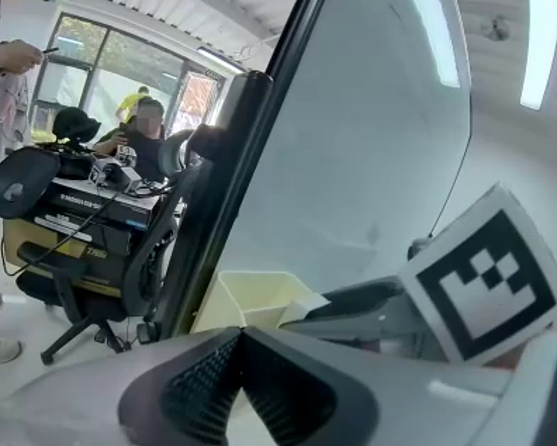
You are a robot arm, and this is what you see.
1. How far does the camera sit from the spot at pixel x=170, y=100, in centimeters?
305.5
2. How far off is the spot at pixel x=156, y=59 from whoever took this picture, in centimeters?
264.0
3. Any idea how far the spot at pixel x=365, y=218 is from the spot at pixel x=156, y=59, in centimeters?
416.9
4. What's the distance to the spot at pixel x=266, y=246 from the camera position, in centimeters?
23.7
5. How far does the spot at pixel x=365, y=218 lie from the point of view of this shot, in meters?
0.363
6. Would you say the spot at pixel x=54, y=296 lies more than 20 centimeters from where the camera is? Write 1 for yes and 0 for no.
1
